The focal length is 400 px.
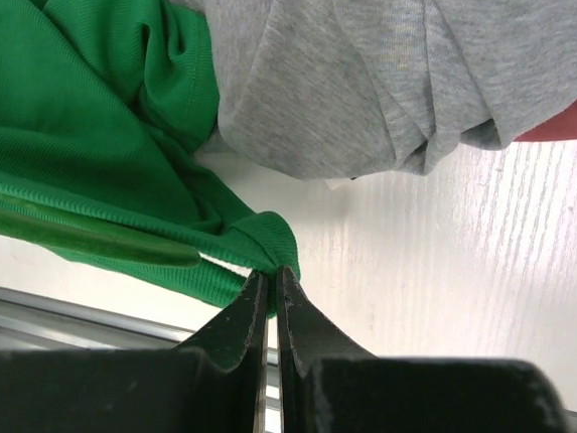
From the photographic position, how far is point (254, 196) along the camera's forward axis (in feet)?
0.808

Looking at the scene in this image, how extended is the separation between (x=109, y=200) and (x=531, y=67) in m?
0.182

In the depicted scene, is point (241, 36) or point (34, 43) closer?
point (241, 36)

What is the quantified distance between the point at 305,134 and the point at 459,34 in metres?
0.073

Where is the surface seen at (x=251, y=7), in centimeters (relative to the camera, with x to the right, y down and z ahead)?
(-1.8, -10.0, 18.8)

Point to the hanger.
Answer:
(93, 238)

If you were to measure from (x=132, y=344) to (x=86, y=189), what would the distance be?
0.167 m

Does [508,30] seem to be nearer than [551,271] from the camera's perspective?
Yes

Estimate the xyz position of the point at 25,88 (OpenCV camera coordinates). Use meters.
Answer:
(-0.149, -0.073, 0.219)

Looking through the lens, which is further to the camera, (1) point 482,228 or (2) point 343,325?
(2) point 343,325

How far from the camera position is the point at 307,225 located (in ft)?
0.788

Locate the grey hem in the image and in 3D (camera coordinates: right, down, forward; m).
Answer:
[365, 85], at (0.032, -0.055, 0.166)

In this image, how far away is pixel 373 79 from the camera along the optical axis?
0.160 metres

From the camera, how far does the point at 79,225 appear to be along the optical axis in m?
0.146

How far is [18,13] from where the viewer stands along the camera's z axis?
21.5 cm

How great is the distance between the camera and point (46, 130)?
0.217 m

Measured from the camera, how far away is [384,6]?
0.459ft

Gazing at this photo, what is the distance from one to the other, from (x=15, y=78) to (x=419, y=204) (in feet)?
0.782

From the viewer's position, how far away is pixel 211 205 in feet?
0.695
